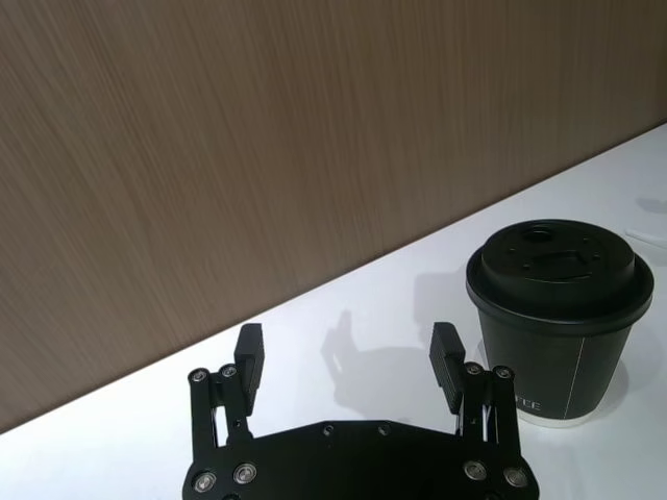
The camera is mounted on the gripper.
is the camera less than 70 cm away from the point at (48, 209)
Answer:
yes
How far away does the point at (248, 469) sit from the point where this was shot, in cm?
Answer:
11.1 cm
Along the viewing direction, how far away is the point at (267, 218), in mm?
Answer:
378 mm
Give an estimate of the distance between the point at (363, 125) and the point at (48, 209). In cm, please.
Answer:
26.7 cm
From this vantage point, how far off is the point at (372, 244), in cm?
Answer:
44.4 cm
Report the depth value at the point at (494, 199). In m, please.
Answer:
0.500 m
